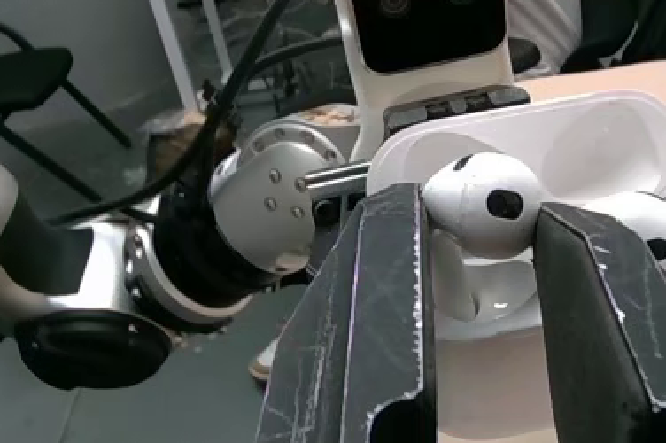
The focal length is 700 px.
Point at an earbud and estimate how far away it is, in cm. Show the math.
Position in the image: (484, 197)
Opposite edges: (450, 165), (530, 245)
Size in the image = sqrt((530 - 450)**2 + (245 - 165)**2) = 113 px
Physical size ~ 1.7 cm
Distance = focal length * physical size / size in the image = 700 * 1.7 / 113 = 10.5 cm
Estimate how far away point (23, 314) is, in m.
0.296
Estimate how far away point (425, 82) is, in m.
0.188
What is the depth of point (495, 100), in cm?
18.2
